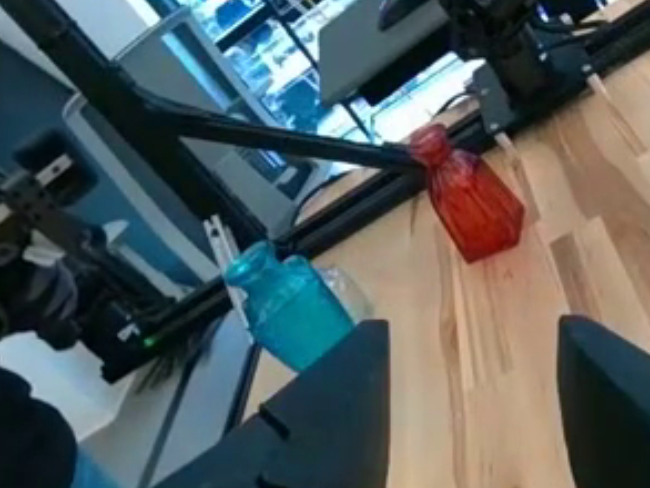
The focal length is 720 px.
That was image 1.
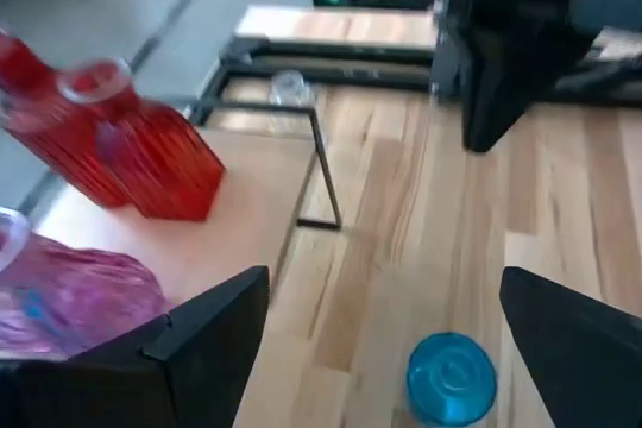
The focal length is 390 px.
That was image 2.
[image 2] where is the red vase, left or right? Left
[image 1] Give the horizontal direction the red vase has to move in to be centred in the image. Left
